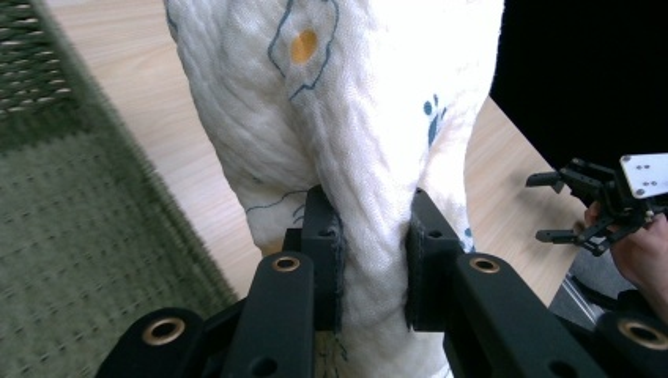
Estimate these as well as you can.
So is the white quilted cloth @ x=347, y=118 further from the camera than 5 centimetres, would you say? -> yep
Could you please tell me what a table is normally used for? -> It is normally used as a flat surface to put things on or work at.
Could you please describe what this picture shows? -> A black gripper holds a white patterned cloth above a light wooden surface, with a green woven item on the left and a hand beside another black gripper on the right.
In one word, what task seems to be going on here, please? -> Tidying
